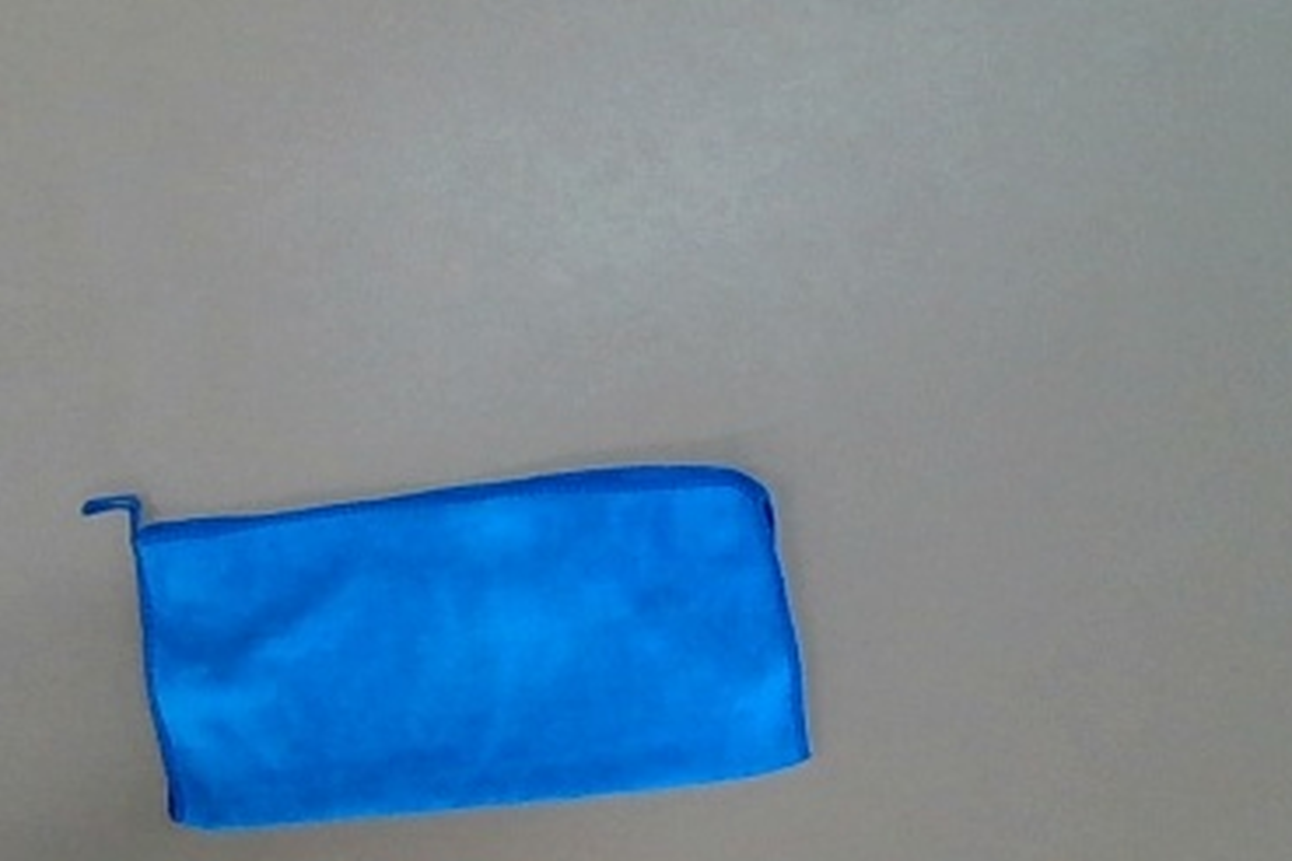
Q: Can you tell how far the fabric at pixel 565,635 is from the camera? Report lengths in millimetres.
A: around 625mm
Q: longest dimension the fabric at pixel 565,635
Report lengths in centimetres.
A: around 29.7cm
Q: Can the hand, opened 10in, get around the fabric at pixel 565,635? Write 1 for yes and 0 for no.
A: 1
